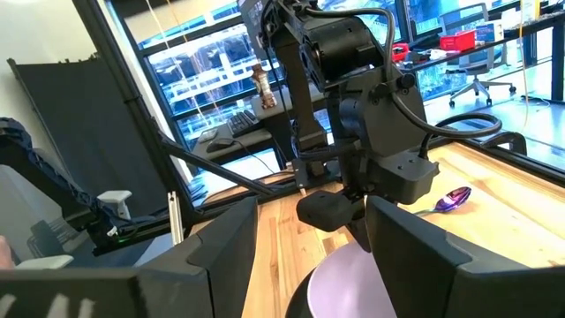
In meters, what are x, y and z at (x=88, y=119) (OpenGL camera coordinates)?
(-2.037, 0.415, -2.898)

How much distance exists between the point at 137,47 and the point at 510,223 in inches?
154.27

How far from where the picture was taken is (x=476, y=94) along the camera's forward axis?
11.758 ft

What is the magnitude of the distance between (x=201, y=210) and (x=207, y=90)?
9.989ft

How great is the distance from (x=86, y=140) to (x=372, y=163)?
3.292m

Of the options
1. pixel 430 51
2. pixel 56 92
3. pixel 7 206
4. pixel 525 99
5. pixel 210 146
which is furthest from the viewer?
pixel 525 99

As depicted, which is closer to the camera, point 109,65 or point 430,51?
point 109,65

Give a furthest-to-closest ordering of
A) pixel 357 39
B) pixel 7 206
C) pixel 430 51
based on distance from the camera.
pixel 430 51, pixel 7 206, pixel 357 39

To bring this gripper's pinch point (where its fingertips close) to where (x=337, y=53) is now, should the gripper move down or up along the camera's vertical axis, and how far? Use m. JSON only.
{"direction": "up", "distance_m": 0.128}

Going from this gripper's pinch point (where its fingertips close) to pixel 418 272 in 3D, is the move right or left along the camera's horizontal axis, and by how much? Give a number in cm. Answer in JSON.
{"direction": "right", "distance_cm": 2.1}

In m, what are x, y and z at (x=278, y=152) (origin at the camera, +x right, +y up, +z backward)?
(-0.043, 0.034, -1.231)

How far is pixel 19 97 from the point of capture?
2591 mm

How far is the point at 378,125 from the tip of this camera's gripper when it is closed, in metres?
0.175

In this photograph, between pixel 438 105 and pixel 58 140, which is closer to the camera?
pixel 58 140

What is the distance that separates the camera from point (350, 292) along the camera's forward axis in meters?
0.377

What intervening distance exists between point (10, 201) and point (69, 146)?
1.543 meters

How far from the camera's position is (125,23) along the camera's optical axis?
10.842ft

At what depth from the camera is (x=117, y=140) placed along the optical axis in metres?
3.044

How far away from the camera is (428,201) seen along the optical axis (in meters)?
0.557

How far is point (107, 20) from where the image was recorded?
624 millimetres

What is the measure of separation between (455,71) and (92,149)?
13.973 feet

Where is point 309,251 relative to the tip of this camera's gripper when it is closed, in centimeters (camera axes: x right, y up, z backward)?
(2.8, -15.0, -42.4)

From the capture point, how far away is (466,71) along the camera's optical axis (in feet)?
11.486

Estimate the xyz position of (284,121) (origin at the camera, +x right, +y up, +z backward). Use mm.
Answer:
(-17, 164, -1213)

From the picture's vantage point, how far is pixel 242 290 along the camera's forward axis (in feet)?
0.277

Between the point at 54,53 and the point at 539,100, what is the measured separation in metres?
5.158

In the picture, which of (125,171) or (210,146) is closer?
(210,146)
